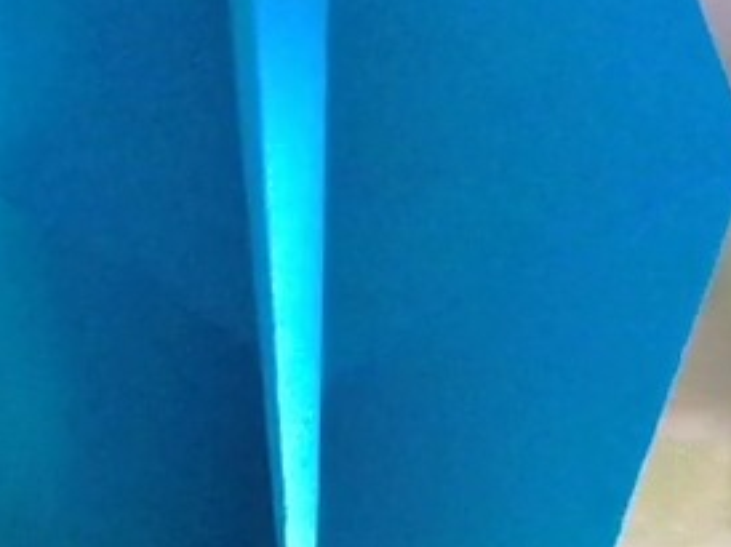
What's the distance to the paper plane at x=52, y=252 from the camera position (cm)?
Roughly 7.8cm.
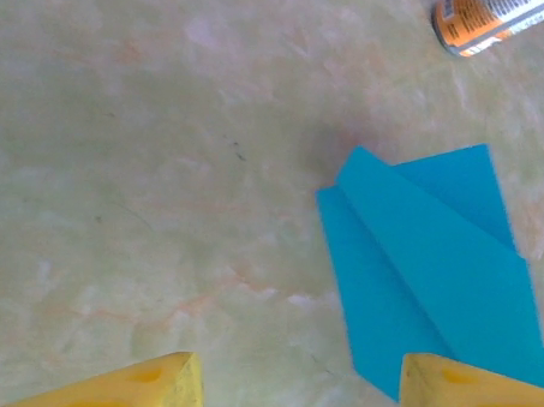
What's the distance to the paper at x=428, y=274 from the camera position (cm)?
Roughly 22.3cm.
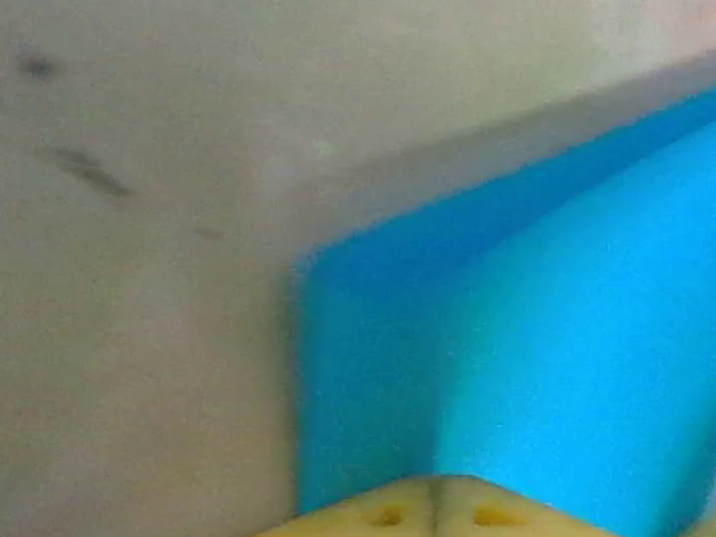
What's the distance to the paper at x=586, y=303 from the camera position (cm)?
Roughly 10.2cm.
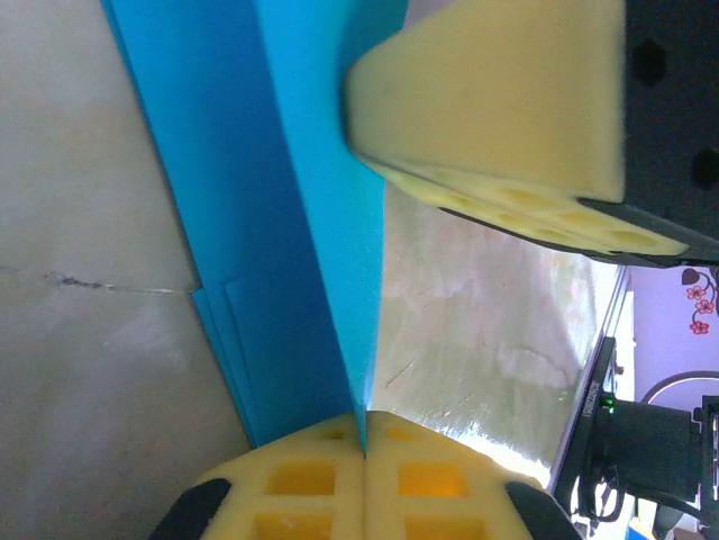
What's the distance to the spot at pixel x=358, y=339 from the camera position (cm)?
Roughly 8.4cm.
